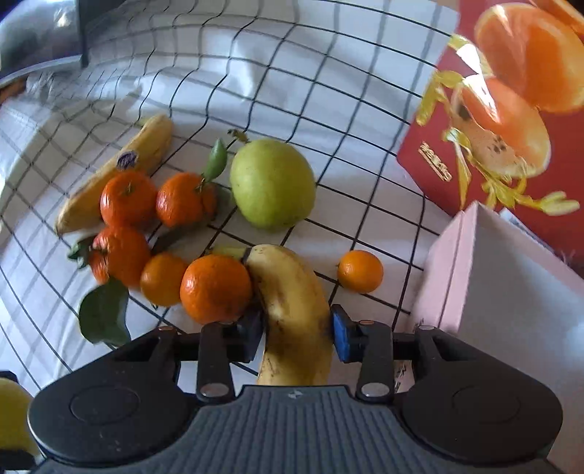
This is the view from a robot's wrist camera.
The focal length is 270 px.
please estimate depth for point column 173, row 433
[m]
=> Around 0.041 m.
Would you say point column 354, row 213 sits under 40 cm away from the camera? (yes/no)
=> Yes.
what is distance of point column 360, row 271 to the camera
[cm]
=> Around 16.4 cm.
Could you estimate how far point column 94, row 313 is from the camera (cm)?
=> Around 12.5 cm.
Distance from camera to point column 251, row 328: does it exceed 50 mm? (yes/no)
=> Yes.
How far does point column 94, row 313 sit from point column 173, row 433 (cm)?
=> Around 12.8 cm.
